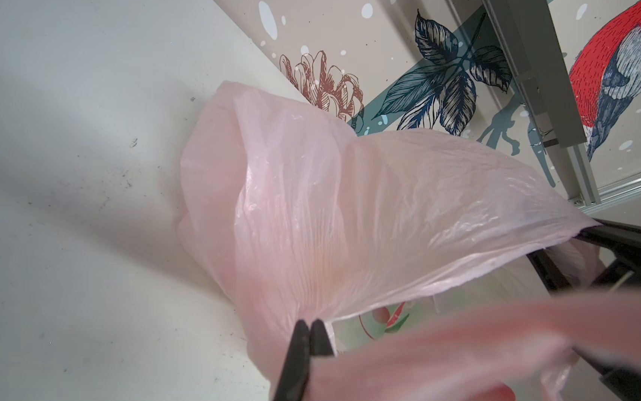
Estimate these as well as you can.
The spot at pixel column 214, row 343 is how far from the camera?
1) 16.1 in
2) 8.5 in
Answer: 2
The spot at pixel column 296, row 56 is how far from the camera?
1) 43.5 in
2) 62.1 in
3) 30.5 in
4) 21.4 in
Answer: 4
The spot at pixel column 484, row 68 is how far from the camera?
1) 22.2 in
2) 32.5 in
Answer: 1
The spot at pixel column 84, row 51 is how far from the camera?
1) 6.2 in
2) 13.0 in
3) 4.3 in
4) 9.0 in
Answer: 4
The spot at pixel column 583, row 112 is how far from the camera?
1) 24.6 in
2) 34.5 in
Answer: 1
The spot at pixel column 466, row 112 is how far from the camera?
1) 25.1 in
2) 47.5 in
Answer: 1
